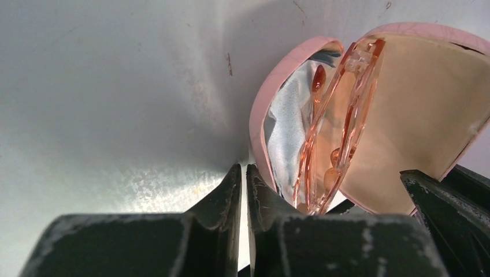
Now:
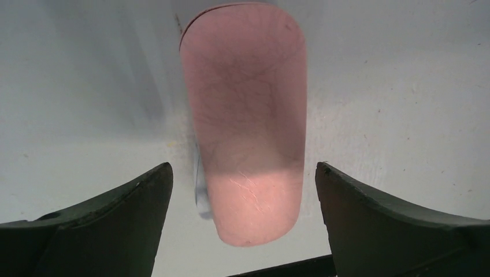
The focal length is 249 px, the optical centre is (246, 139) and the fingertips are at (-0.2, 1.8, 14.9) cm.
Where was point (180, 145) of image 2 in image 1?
[207, 188]
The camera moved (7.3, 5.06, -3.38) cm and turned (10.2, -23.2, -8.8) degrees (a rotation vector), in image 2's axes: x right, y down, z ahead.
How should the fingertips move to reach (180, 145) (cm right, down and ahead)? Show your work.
In image 1: (207, 188)
Lens distortion: small
With the camera's turn undone = (207, 188) rotated by (-10.2, 23.2, 8.8) degrees = (299, 239)
Parallax in x = 299 - 180 = 119 px
Pixels from centre = 299 - 246 = 53 px
Depth = (focal length * move right - pixels from centre * move ahead) / parallax = (249 * 7.3 - 53 * (-3.38)) / 119 = (1817.7 - (-179.14)) / 119 = 1996.84 / 119 = 16.8 cm
Right of the camera = (x - centre x) * depth / focal length = (180 - 246) * 16.8 / 249 = -4.5 cm
Down from the camera = (y - centre y) * depth / focal length = (145 - 139) * 16.8 / 249 = 0.4 cm
From the fingertips = (right, down, depth) - fingertips = (-4.5, 0.4, 16.8) - (-0.2, 1.8, 14.9) = (-4.3, -1.4, 1.9) cm
Between the fingers? no
